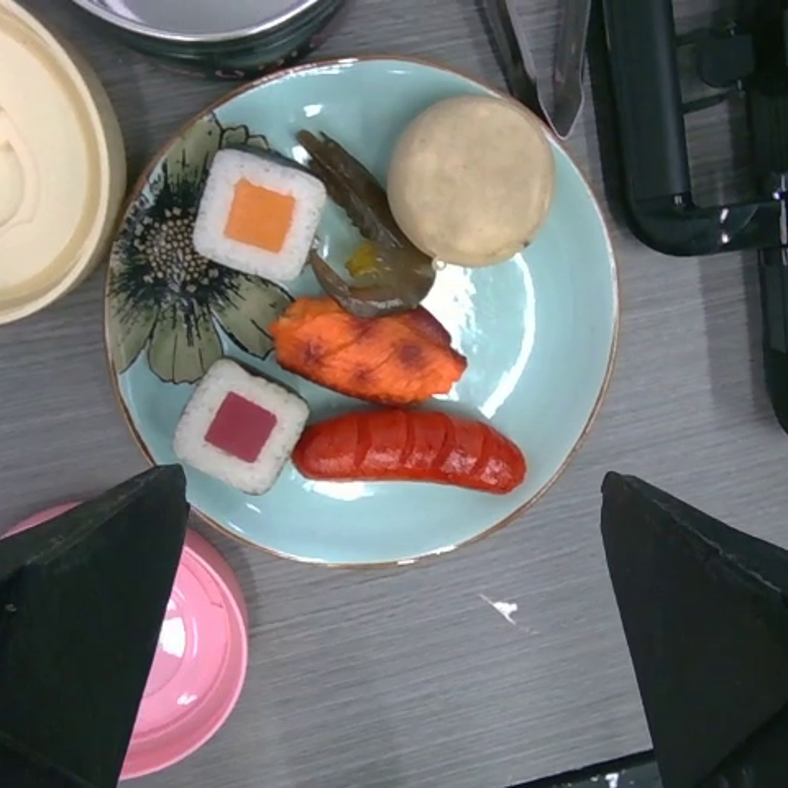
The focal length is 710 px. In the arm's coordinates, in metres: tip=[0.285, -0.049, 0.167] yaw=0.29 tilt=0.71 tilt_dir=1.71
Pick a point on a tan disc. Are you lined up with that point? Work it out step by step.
Tan disc: pixel (470, 178)
Where the gripper would land if lowered straight down: (355, 387)
Error right in the image ≈ 0.039 m
Error up in the image ≈ 0.075 m
Image right, in the arm's axes = (cos(yaw), sin(yaw)) = (cos(0.29), sin(0.29)) = (0.958, 0.286)
Image up, in the arm's axes = (-sin(yaw), cos(yaw)) = (-0.286, 0.958)
Move = error right × image right + error up × image up = 0.039 × (0.958, 0.286) + 0.075 × (-0.286, 0.958) = (0.016, 0.083) m
Target = tip + move = (0.285, -0.049) + (0.016, 0.083) = (0.301, 0.034) m
Length of the move = √(0.016² + 0.083²) = 0.085 m
Lined up (within 0.02 m)? 0.085 ≥ 0.02, so no
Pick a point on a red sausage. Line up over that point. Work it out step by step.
Red sausage: pixel (409, 447)
Where the gripper would land if lowered straight down: (355, 387)
Error right in the image ≈ 0.020 m
Error up in the image ≈ -0.023 m
Image right, in the arm's axes = (cos(yaw), sin(yaw)) = (cos(0.29), sin(0.29)) = (0.958, 0.286)
Image up, in the arm's axes = (-sin(yaw), cos(yaw)) = (-0.286, 0.958)
Move = error right × image right + error up × image up = 0.020 × (0.958, 0.286) + (-0.023) × (-0.286, 0.958) = (0.026, -0.016) m
Target = tip + move = (0.285, -0.049) + (0.026, -0.016) = (0.311, -0.065) m
Length of the move = √(0.026² + (-0.016)²) = 0.031 m
Already lined up (within 0.02 m)? 0.031 ≥ 0.02, so no
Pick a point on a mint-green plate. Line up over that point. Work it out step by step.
Mint-green plate: pixel (529, 380)
Where the gripper would land if lowered straight down: (355, 387)
Error right in the image ≈ 0.074 m
Error up in the image ≈ -0.001 m
Image right, in the arm's axes = (cos(yaw), sin(yaw)) = (cos(0.29), sin(0.29)) = (0.958, 0.286)
Image up, in the arm's axes = (-sin(yaw), cos(yaw)) = (-0.286, 0.958)
Move = error right × image right + error up × image up = 0.074 × (0.958, 0.286) + (-0.001) × (-0.286, 0.958) = (0.071, 0.020) m
Target = tip + move = (0.285, -0.049) + (0.071, 0.020) = (0.356, -0.029) m
Length of the move = √(0.071² + 0.020²) = 0.074 m
Already lined up (within 0.02 m)? 0.074 ≥ 0.02, so no
